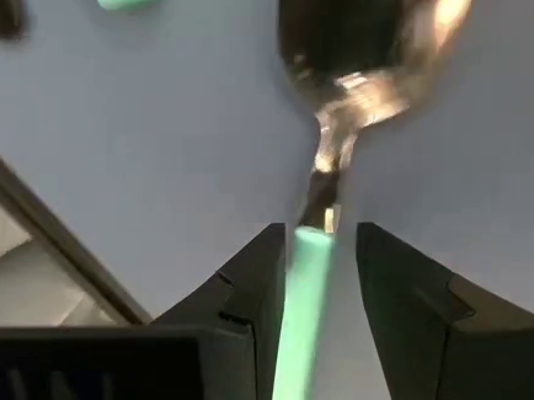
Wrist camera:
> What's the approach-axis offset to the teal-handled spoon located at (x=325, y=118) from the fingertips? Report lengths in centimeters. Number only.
0.5
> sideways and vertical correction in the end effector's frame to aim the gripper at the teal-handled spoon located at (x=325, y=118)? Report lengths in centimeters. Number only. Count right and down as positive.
(-0.2, -3.4)
